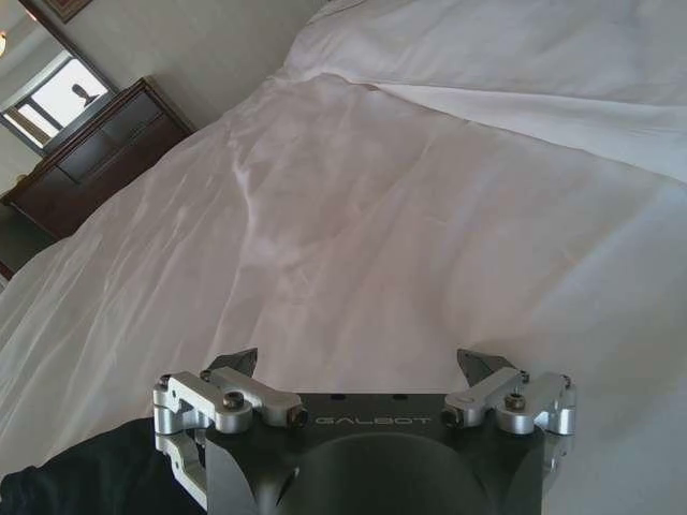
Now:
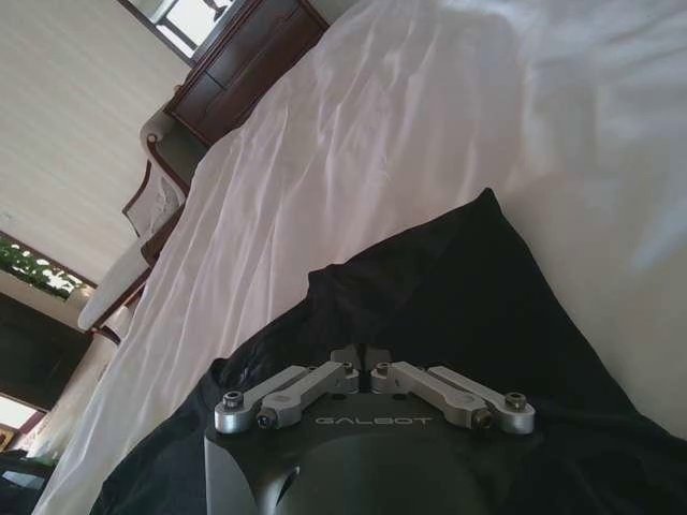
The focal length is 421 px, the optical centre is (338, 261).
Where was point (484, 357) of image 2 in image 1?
out of view
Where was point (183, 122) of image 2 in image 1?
[24, 214]
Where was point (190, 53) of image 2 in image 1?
[43, 143]
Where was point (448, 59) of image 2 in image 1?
[202, 238]
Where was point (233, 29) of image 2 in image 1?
[91, 127]
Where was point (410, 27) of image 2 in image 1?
[205, 184]
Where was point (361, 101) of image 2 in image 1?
[141, 257]
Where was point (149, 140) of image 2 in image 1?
out of view
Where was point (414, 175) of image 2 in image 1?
[132, 366]
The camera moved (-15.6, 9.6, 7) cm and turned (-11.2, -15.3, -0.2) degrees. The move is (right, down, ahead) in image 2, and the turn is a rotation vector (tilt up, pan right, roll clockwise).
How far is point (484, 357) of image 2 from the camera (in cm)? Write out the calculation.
Match in image 1: out of view, so can't triangulate
Depth ≈ 22.2 cm
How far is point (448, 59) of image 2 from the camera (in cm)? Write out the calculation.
Match in image 1: (202, 238)
Lens distortion: small
Without the rotation = (202, 238) rotated by (11.2, 15.3, 0.2) degrees = (317, 156)
Shift in x = 317 − 448 = -131 px
Pixels from centre = 317 − 338 = -21 px
Depth = (focal length × move right − pixels from centre × move ahead) ÷ shift = (421 × (-15.6) − (-21) × 7) ÷ (-131) = (-6567.6 − (-147)) ÷ (-131) = -6420.6 ÷ (-131) = 49.0 cm
